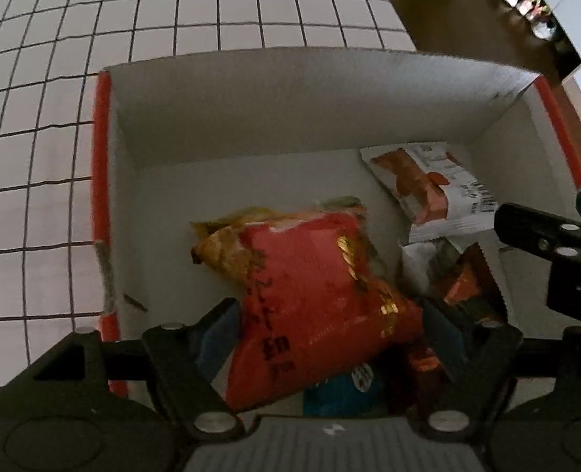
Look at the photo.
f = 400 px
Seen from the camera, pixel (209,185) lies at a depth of 26.2 centimetres.
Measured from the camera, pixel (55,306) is 22.3 centimetres away.
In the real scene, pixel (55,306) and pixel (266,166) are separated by 17.3 centimetres, point to point.
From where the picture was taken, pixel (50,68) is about 26.7 centimetres away.
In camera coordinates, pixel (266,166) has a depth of 27.3 centimetres.
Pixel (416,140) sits 29.0 centimetres from the camera.
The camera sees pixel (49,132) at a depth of 25.3 centimetres.
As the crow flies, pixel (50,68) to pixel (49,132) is 6.5 centimetres.
